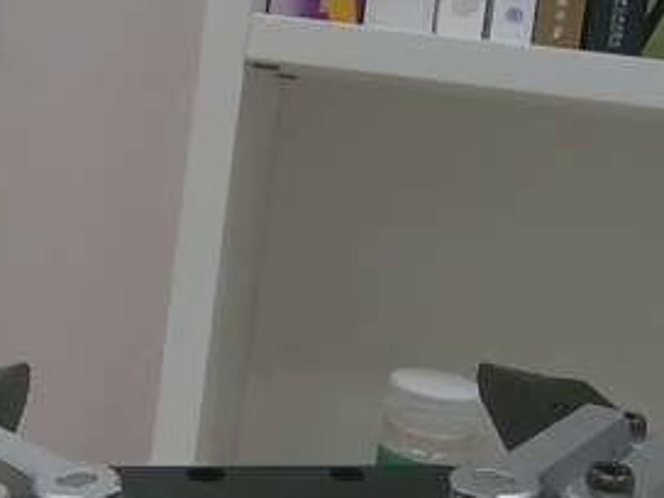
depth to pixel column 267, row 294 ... 62.2 cm
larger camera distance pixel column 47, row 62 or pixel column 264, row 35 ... pixel column 47, row 62
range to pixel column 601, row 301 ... 62.1 cm
